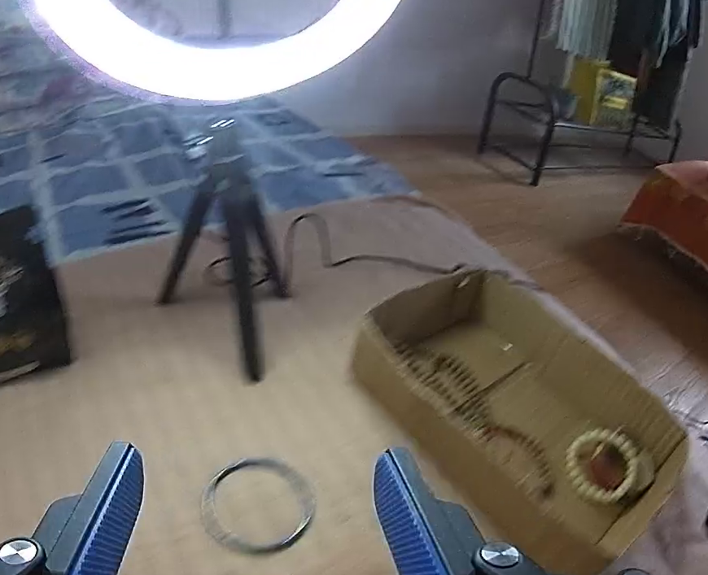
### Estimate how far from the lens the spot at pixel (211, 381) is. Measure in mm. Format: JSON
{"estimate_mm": 387}

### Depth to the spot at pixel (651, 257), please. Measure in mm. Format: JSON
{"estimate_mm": 1567}

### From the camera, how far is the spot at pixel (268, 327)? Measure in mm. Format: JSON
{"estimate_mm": 455}

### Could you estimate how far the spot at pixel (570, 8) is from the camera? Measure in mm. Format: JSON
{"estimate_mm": 1628}

